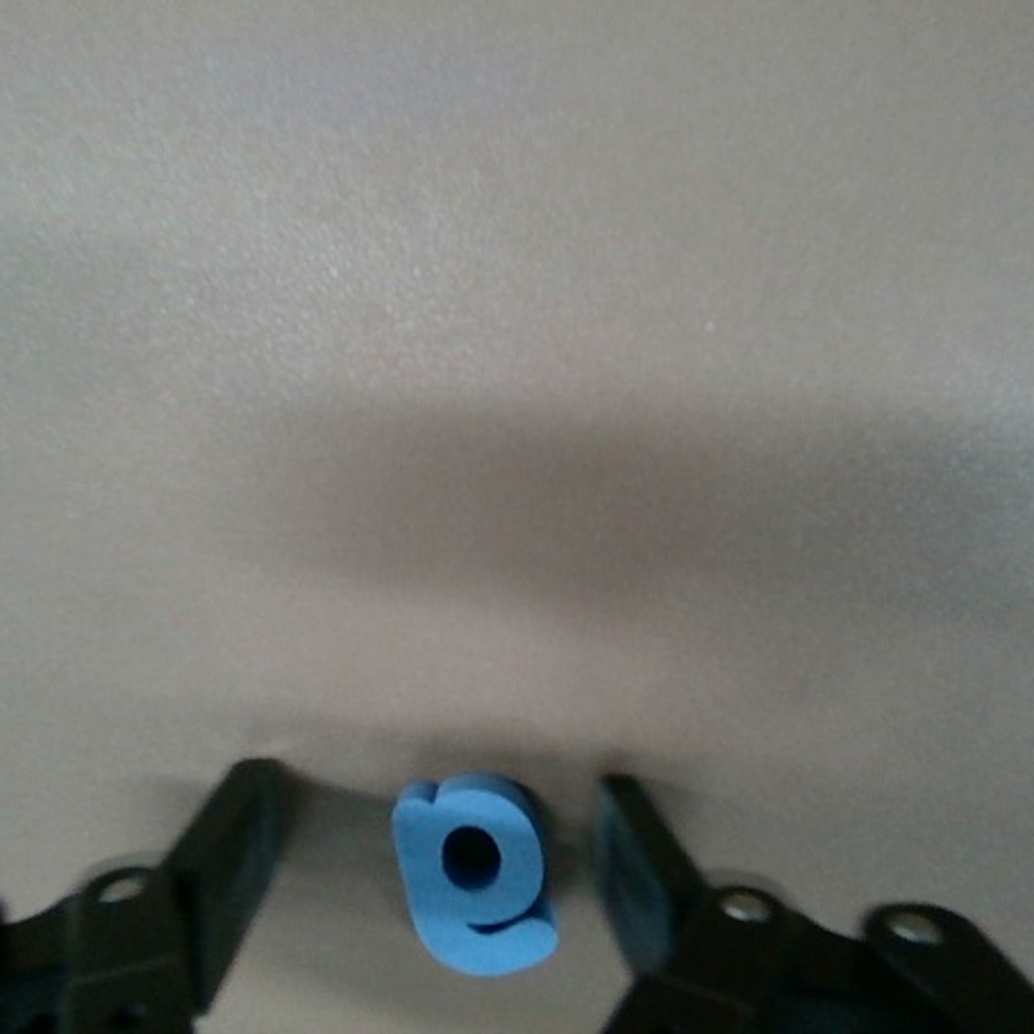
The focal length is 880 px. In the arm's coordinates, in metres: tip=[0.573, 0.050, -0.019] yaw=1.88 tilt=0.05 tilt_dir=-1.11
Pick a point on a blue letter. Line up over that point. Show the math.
Blue letter: at (471, 873)
Going straight down, the gripper lands at: (438, 831)
Offset right in the image ≈ 0.008 m
Offset up in the image ≈ -0.001 m
Image right, in the arm's axes = (cos(yaw), sin(yaw)) = (cos(1.88), sin(1.88)) = (-0.304, 0.953)
Image up, in the arm's axes = (-sin(yaw), cos(yaw)) = (-0.953, -0.304)
Move = offset right × image right + offset up × image up = 0.008 × (-0.304, 0.953) + (-0.001) × (-0.953, -0.304) = (-0.001, 0.008) m
New position = tip + move = (0.573, 0.050) + (-0.001, 0.008) = (0.572, 0.058) m
Length of the move = √((-0.001)² + 0.008²) = 0.008 m
Lined up to begin with (within 0.02 m)? 0.008 < 0.02, so yes
